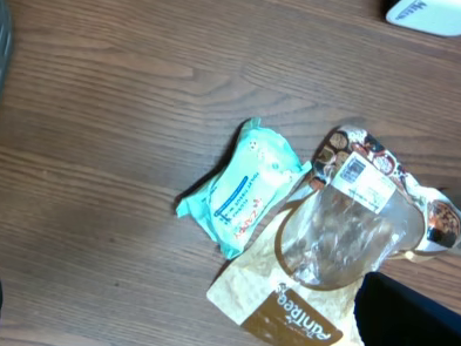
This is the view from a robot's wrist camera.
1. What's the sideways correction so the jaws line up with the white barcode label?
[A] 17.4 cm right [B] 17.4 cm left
A
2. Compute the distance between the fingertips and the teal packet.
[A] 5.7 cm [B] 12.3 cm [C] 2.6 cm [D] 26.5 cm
D
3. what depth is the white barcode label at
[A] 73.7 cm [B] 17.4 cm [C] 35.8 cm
C
